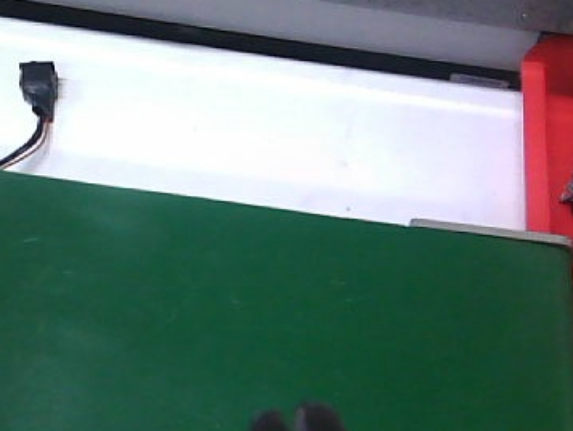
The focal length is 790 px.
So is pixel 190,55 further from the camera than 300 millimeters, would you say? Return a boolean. True
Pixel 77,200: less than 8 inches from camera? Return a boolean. False
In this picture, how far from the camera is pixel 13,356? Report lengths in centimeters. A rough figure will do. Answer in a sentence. In camera coordinates, pixel 13,356 has a depth of 32 centimeters.
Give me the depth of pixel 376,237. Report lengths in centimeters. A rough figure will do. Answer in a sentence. In camera coordinates, pixel 376,237 has a depth of 37 centimeters.
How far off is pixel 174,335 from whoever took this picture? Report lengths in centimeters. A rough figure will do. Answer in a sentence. Pixel 174,335 lies at roughly 33 centimeters from the camera.
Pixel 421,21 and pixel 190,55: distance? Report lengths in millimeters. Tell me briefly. Straight-line distance, pixel 421,21 to pixel 190,55: 152 millimeters.
